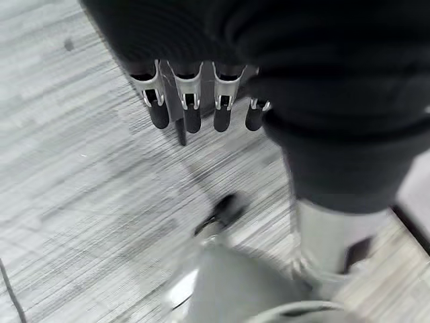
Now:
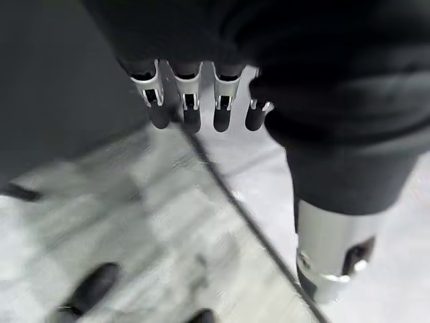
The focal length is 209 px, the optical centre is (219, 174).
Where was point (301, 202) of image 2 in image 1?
on the gripper
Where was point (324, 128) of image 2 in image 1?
on the gripper
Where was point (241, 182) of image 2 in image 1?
hidden
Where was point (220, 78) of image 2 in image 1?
on the gripper
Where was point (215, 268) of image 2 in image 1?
hidden
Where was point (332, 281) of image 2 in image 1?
on the gripper
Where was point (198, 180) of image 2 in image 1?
hidden
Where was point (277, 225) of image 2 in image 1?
hidden
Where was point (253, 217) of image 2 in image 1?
hidden
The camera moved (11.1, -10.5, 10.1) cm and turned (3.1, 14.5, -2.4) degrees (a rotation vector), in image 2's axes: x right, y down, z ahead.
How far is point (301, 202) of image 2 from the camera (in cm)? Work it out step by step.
Match in image 1: it moves with the camera, so can't triangulate
Estimated depth ≈ 9.0 cm
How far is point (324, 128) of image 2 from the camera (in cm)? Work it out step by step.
Match in image 1: it moves with the camera, so can't triangulate
Estimated depth ≈ 6.2 cm
